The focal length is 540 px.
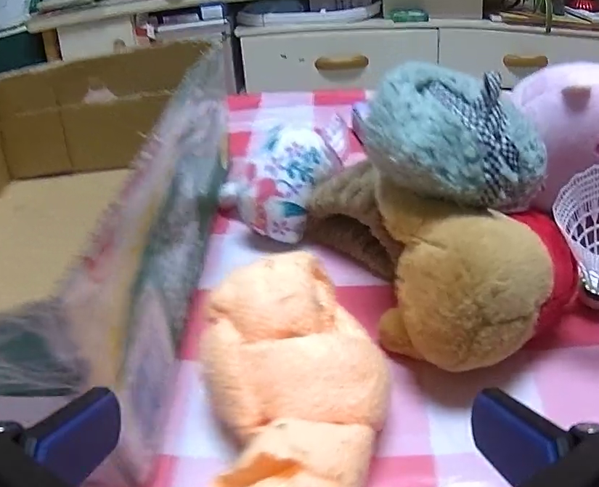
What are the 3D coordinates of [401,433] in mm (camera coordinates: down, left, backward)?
(76, -41, -205)

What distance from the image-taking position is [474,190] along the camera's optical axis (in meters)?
0.196

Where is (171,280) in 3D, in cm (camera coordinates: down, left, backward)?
(1.6, 5.7, -23.9)

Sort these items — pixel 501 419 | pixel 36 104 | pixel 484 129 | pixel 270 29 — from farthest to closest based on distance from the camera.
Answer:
pixel 270 29 → pixel 36 104 → pixel 484 129 → pixel 501 419

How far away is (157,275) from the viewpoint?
0.710 ft

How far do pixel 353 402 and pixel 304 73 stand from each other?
4.190ft

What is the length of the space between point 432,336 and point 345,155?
0.142 m

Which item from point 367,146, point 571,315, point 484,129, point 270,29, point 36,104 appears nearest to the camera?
point 484,129

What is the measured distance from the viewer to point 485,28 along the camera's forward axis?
4.204ft

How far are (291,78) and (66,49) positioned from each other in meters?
0.626

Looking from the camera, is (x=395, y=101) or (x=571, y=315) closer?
(x=395, y=101)

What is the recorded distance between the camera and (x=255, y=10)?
1323 mm

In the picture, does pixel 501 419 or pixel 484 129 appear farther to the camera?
pixel 484 129

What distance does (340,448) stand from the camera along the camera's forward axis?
16.0cm

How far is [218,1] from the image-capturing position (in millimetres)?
1265

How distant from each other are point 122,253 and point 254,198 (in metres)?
0.125

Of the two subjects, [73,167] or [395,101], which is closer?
[395,101]

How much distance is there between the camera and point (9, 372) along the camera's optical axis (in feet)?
0.466

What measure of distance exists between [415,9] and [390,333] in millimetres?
1287

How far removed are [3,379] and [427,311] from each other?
0.492 feet

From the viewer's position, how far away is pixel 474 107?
21.7cm

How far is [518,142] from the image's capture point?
0.701ft

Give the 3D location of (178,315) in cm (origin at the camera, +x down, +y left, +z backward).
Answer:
(3.4, 5.6, -24.9)
